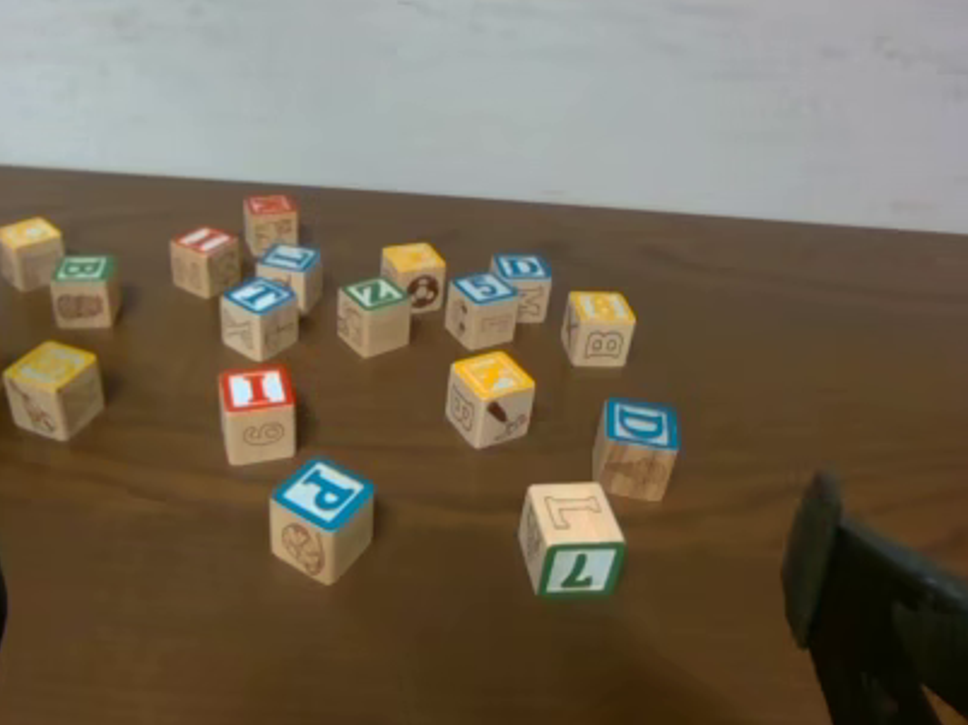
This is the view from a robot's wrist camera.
Distance from the claw tips to the cube at pixel (326, 497) is estimated at 20.2 centimeters.
